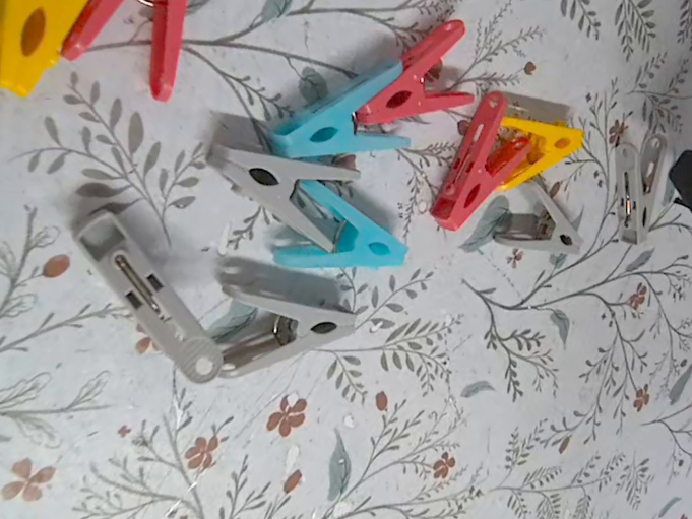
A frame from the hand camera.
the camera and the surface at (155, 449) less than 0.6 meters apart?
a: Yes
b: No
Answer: a
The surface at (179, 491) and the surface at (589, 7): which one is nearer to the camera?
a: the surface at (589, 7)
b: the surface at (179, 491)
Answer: b
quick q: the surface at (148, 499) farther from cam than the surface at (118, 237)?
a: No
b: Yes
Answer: b
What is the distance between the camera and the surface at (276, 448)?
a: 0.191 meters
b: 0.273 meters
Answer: b
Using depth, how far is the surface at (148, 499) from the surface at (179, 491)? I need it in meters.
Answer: 0.011 meters.
